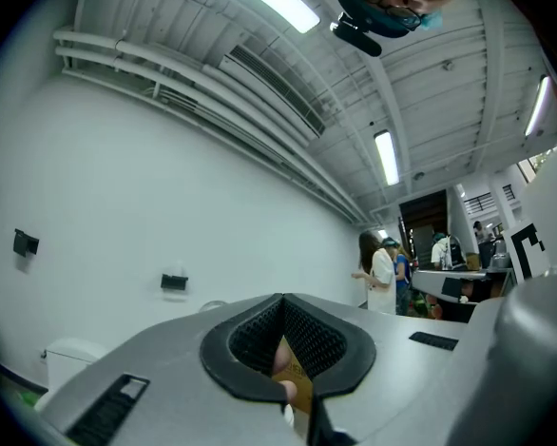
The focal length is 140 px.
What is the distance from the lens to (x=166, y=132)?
1.053m

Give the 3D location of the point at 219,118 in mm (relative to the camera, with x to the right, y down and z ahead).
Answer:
(-650, -1144, 1306)

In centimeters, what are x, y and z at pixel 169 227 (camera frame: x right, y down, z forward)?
(-81.7, 3.5, 93.2)

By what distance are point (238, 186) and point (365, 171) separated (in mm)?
2277

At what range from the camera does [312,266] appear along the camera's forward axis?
203.2cm

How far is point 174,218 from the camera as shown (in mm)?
975

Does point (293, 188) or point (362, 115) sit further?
point (293, 188)

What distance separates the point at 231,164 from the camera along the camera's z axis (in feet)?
5.023

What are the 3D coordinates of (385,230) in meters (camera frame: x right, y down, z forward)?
(3.617, 0.255, 4.204)

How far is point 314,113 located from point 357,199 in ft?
8.217

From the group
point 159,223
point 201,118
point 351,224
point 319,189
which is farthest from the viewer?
point 351,224

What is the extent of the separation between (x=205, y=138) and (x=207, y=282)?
1470 millimetres

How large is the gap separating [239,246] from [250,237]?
0.170 metres

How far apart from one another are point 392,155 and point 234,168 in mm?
2033

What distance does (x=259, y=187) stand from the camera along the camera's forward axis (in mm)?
1741

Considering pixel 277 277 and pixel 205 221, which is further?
pixel 277 277

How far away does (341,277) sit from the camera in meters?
2.621

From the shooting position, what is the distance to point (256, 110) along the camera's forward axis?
119.4cm

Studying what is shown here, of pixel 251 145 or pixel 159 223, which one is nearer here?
pixel 159 223

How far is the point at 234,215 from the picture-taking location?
137.6cm

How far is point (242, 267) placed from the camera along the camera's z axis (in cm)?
127.4

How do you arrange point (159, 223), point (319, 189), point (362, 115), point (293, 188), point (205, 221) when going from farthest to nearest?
1. point (319, 189)
2. point (293, 188)
3. point (362, 115)
4. point (205, 221)
5. point (159, 223)

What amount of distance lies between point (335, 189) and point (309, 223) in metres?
0.852
